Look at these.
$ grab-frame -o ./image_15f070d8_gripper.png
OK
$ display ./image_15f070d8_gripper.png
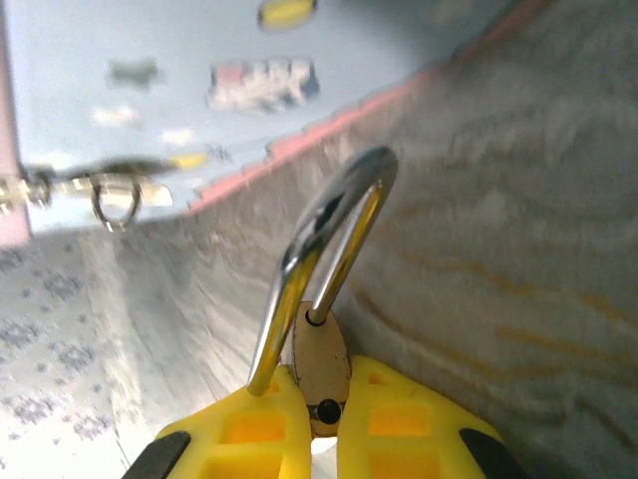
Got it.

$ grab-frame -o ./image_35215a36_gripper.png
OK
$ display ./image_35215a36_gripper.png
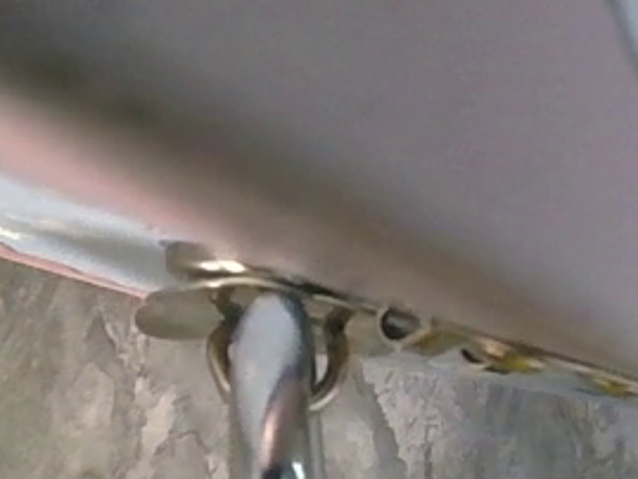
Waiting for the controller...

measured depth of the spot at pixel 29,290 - 110 millimetres.
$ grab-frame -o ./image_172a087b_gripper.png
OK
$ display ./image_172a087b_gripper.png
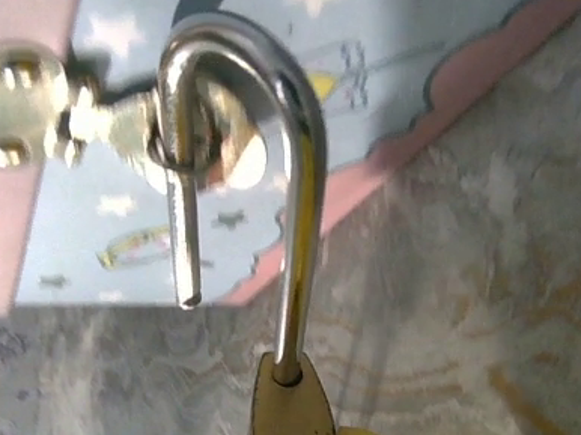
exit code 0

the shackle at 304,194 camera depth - 70 millimetres.
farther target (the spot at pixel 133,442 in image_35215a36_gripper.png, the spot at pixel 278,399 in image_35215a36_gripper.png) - The spot at pixel 133,442 in image_35215a36_gripper.png.
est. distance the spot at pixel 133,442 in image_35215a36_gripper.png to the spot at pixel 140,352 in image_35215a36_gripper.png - 13 millimetres.
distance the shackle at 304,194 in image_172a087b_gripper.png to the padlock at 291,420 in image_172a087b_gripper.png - 37 millimetres.
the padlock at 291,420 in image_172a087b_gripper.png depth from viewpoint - 86 millimetres.
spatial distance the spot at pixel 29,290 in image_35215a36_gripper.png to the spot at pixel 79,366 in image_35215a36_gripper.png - 13 millimetres.
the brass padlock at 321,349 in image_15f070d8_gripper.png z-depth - 89 millimetres.
